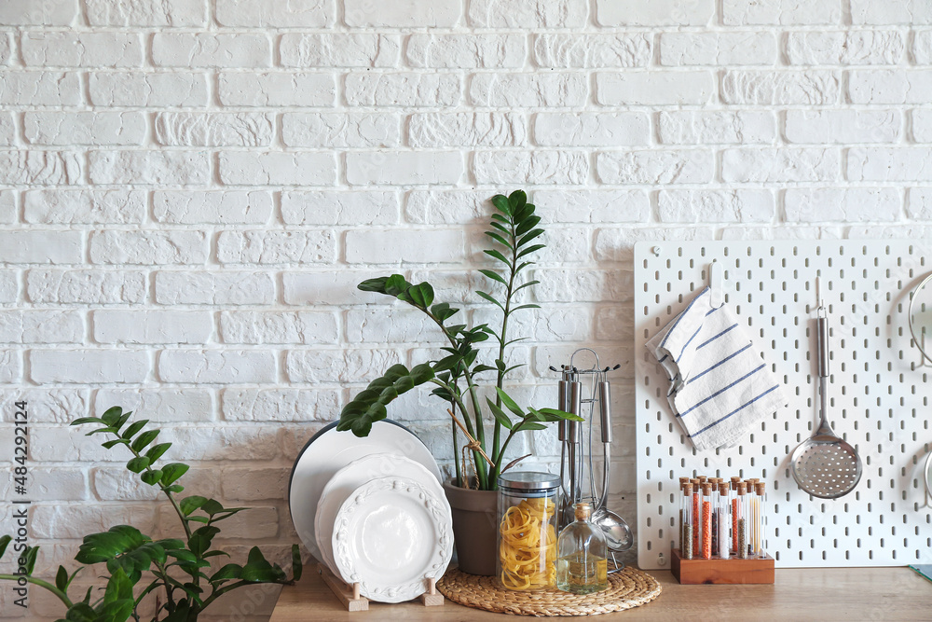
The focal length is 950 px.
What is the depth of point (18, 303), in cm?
166.8
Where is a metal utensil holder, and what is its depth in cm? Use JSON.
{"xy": [582, 434], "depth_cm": 166.2}
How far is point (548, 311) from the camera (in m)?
1.686
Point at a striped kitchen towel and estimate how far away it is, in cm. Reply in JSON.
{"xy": [715, 375], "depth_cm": 164.9}
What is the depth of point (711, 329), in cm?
165.1
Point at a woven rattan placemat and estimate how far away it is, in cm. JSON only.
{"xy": [551, 599], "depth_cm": 145.5}
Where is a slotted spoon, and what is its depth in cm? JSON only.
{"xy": [825, 448], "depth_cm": 164.6}
